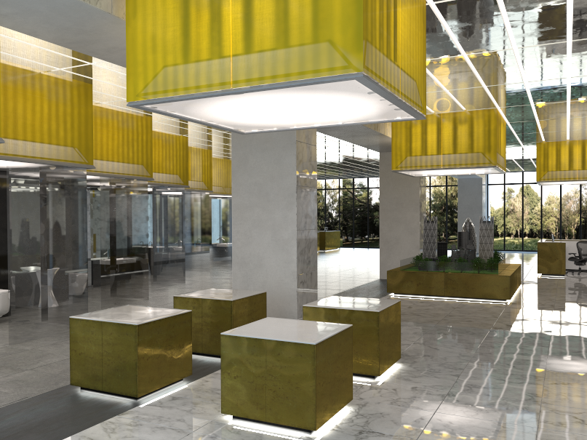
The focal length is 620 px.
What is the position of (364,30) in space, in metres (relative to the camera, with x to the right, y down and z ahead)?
(0.72, -1.98, 6.79)

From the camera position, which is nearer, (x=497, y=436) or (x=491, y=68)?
(x=497, y=436)

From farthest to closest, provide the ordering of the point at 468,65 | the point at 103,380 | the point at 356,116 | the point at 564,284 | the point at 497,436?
the point at 564,284
the point at 468,65
the point at 356,116
the point at 103,380
the point at 497,436

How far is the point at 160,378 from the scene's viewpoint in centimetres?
909

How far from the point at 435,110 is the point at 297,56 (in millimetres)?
13938

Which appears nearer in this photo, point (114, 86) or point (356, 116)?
point (356, 116)

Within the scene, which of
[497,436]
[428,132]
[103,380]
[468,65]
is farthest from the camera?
[428,132]

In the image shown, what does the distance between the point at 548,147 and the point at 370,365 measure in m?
22.6

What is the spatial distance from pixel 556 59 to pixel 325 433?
10042 mm

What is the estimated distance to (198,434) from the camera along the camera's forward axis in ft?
24.6

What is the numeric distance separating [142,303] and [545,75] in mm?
12226

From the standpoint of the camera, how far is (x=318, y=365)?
767 cm

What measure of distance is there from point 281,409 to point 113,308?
363 cm

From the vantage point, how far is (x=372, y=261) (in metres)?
38.2

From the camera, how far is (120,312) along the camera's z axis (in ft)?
31.3

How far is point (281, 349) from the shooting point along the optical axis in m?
7.75

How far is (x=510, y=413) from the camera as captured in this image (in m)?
9.07

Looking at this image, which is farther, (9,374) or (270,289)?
(270,289)

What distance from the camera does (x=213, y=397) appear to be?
9094mm

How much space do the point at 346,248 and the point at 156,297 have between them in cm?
3444

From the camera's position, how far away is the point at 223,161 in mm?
34257

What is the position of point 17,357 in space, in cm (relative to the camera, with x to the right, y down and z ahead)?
(-521, 262, 1104)

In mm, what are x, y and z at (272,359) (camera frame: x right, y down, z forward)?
(-276, 1737, 7792)
